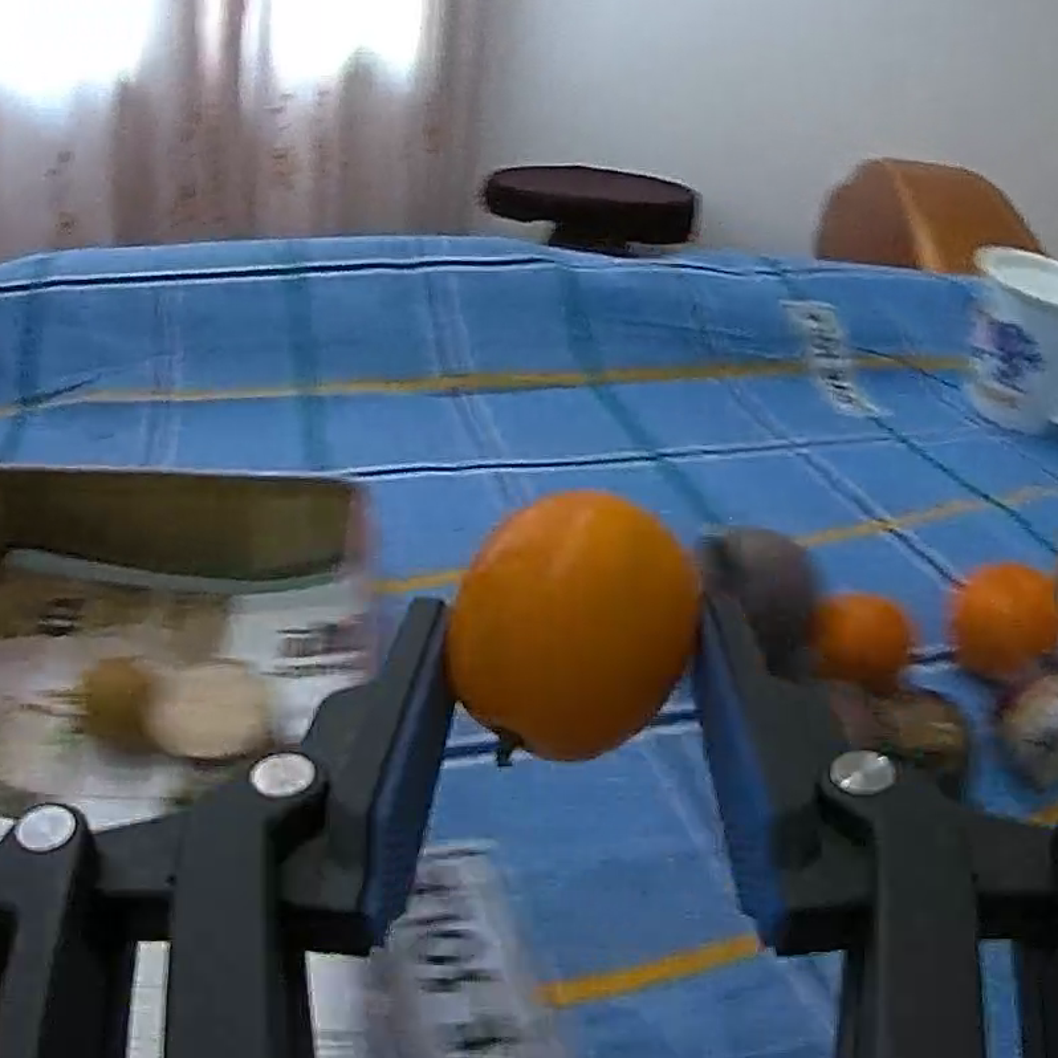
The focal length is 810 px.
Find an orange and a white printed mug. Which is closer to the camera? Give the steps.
Orange: at (578, 601), depth ~ 10.3 cm
White printed mug: at (1042, 362), depth ~ 43.7 cm
Comparison: 10.3 < 43.7
Closer to the camera: orange
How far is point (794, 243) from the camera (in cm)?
250.7
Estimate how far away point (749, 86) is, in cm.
235.4
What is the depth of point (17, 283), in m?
0.38
